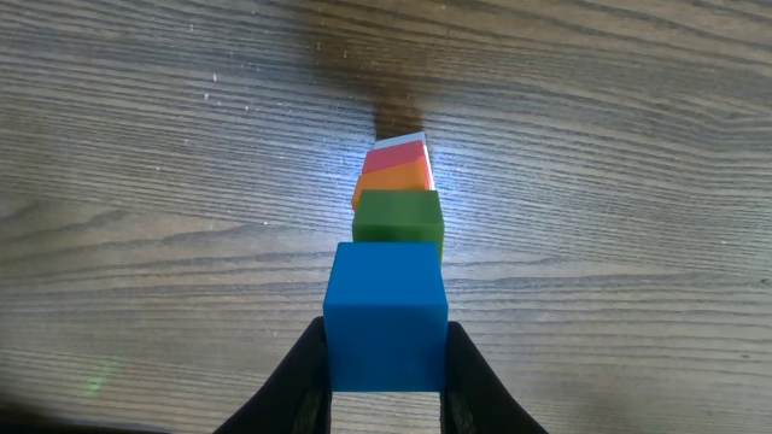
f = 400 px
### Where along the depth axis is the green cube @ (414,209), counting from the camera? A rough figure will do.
11 centimetres

